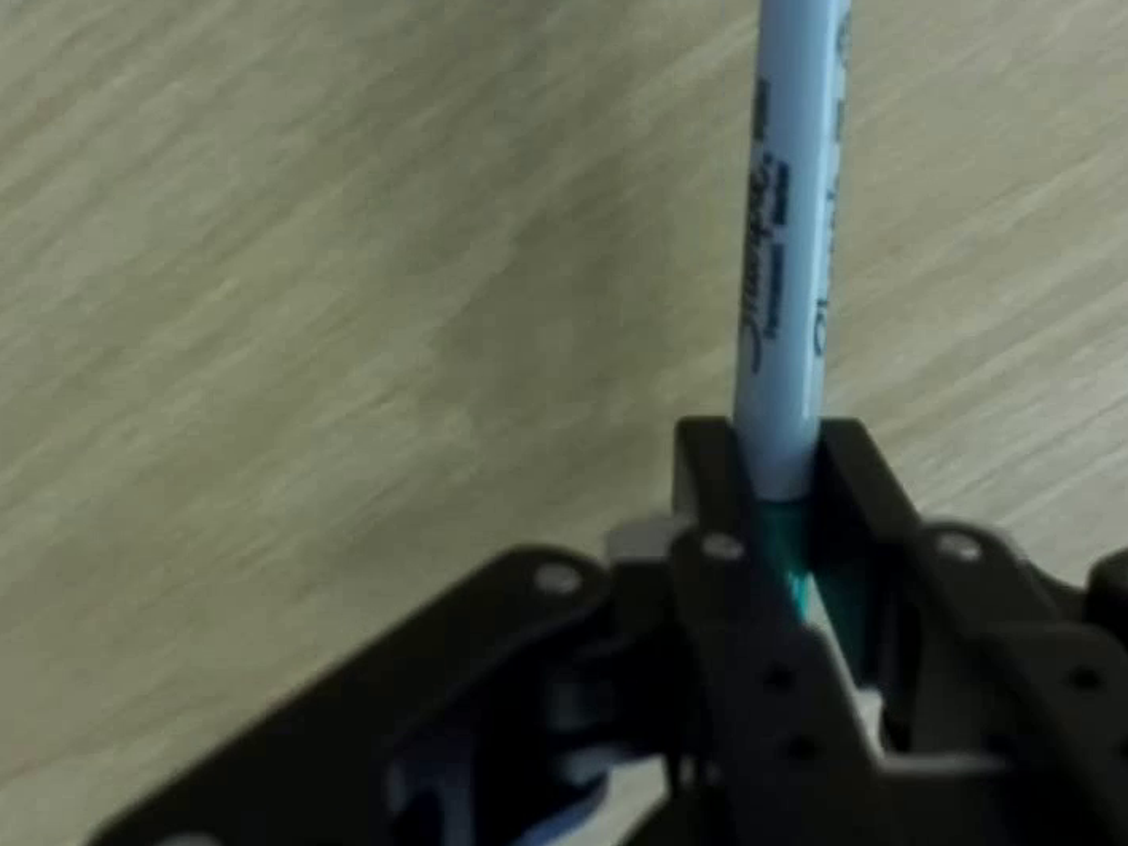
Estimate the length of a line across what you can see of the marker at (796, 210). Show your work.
Physical size ≈ 1.1 cm
Edges: (746, 207), (834, 213)
Size in the image = √((834 - 746)² + (213 - 207)²) = 88 px
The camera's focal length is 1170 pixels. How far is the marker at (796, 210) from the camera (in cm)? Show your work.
Depth = focal length · physical size / size in the image = 1170 · 1.1 / 88 = 14.6 cm
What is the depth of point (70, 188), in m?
0.163
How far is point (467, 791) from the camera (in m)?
0.107
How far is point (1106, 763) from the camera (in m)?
0.087
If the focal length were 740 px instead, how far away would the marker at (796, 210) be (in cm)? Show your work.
Depth = focal length · physical size / size in the image = 740 · 1.1 / 88 = 9.3 cm
